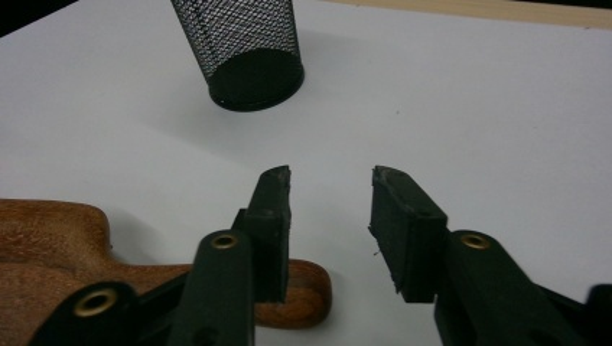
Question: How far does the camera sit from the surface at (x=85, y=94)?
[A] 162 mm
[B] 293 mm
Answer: B

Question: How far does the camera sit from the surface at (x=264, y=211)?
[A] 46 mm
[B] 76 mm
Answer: B

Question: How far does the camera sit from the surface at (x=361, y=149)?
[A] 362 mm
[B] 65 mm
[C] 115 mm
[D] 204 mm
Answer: D

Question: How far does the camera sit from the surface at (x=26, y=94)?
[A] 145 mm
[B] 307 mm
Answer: B

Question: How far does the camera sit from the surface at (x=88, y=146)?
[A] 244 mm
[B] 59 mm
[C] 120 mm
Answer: A

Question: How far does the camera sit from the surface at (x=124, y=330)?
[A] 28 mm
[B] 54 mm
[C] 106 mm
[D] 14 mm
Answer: B

